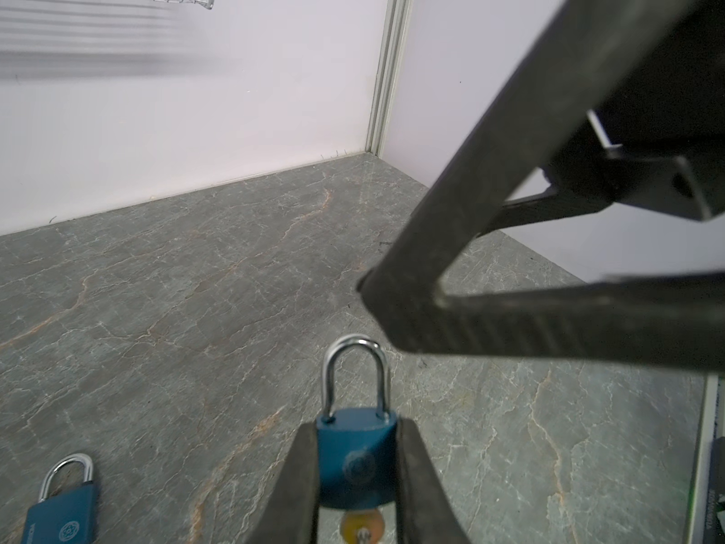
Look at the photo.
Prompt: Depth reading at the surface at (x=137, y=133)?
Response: Approximately 45.6 centimetres.

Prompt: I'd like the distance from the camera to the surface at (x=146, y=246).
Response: Looks like 41.2 centimetres.

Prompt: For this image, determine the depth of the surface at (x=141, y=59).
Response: Around 42.0 centimetres.

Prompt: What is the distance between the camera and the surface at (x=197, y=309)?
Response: That's 35.3 centimetres.

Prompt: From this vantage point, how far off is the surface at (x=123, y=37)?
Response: 39.7 centimetres from the camera.

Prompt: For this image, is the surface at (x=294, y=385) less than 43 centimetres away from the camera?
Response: Yes

